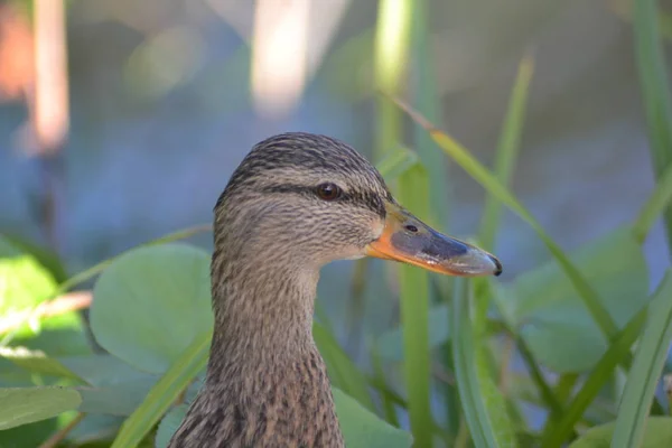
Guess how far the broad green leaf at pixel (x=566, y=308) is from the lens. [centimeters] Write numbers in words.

sixty-one centimetres

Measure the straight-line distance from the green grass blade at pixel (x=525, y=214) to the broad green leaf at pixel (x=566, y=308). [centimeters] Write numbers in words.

seven centimetres

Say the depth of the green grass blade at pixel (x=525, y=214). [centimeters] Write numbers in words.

fifty-six centimetres

